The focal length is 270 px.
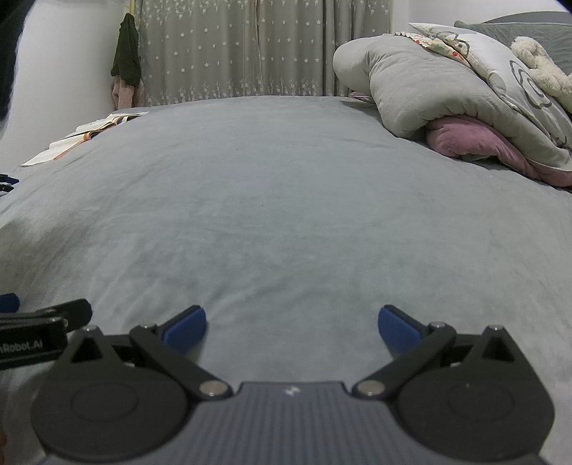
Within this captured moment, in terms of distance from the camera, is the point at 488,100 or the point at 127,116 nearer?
the point at 488,100

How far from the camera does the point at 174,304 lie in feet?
0.486

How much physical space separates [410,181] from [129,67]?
2.496m

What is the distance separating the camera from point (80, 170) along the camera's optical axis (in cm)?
40.3

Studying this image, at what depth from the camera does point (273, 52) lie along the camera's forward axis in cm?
184.1

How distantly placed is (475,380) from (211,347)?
11.8 centimetres

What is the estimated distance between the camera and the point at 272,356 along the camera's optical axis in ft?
0.405

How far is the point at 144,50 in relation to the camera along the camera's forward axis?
170.7cm

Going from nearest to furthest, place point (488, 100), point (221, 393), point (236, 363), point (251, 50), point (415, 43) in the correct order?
point (221, 393) < point (236, 363) < point (488, 100) < point (415, 43) < point (251, 50)

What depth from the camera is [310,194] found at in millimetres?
267

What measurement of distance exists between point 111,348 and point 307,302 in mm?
110

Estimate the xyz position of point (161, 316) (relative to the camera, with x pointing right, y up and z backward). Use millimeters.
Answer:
(-76, -40, -140)

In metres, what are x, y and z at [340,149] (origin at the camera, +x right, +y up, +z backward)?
(0.078, 0.159, -0.405)

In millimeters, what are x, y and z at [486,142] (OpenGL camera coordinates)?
(401, 216, -407)

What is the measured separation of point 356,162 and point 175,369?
350 mm

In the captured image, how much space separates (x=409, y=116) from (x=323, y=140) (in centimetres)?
25.0

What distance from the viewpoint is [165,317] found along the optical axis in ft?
0.457

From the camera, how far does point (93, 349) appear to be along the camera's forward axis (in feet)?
0.222

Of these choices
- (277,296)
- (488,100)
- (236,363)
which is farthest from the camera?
(488,100)

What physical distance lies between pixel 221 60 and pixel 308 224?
7.895 ft

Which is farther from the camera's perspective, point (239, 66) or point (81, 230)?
point (239, 66)

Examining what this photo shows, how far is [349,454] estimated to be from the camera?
0.036m

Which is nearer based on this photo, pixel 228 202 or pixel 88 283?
pixel 88 283
